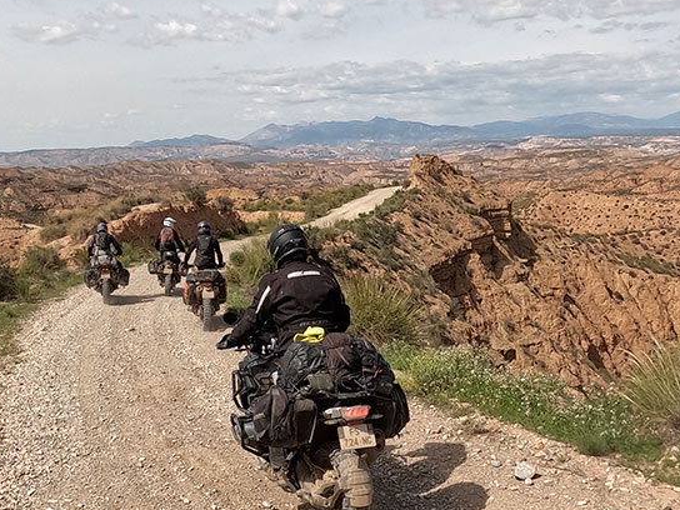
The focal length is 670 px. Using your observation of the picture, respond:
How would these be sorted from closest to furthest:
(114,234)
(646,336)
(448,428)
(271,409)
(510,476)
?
(271,409), (510,476), (448,428), (114,234), (646,336)

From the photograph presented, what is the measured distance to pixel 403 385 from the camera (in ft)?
27.8

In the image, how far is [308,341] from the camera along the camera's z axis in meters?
5.38

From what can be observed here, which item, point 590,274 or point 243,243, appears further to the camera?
point 590,274

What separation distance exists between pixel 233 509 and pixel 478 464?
2453 millimetres

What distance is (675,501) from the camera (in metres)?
5.76

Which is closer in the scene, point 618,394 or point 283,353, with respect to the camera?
point 283,353

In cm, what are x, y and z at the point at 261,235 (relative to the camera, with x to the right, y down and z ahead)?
(-329, -77, 2766)

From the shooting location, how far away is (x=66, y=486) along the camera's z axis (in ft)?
20.7

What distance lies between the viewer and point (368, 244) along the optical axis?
23728 millimetres

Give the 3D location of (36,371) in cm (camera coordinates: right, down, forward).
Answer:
(-493, 190, 1040)

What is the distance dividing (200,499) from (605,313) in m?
31.8

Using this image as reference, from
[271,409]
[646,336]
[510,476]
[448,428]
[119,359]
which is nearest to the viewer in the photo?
[271,409]

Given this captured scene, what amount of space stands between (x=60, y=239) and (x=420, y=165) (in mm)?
18119

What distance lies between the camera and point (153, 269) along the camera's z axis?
1580 cm

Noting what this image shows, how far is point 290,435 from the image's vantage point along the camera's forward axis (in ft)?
16.6

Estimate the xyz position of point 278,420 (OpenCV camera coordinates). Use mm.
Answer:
(-483, 1284, 5078)

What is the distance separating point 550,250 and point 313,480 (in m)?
33.5

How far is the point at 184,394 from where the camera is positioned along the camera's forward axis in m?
9.16

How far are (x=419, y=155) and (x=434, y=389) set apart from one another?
28.5m

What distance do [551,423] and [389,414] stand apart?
2.94 m

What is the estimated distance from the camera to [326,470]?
5288mm

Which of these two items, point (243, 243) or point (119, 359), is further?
point (243, 243)
